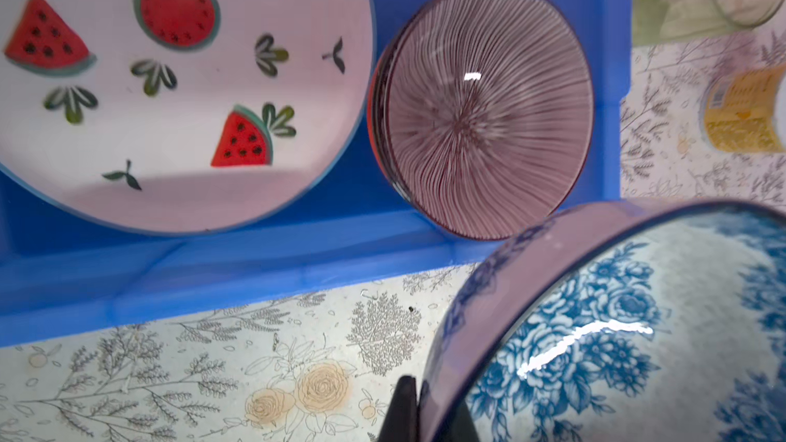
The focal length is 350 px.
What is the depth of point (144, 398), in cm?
23.8
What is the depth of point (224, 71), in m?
0.197
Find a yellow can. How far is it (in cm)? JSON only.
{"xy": [770, 107], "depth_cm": 29.3}
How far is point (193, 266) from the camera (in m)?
0.174
